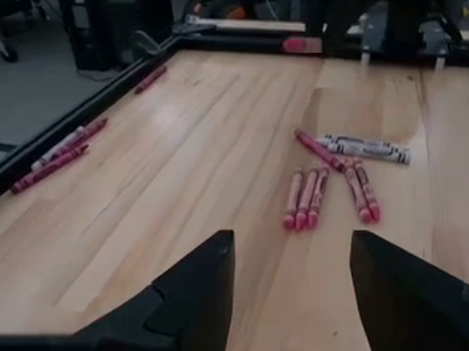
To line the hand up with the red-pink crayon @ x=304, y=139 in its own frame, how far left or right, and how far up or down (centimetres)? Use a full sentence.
In the tool frame, pointing the fingers straight at the red-pink crayon @ x=304, y=139 calls for a shift of 3.4 cm right and 6.2 cm down.
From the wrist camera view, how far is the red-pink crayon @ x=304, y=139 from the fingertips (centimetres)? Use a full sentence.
Right now, the red-pink crayon @ x=304, y=139 is 35.5 cm from the gripper tips.
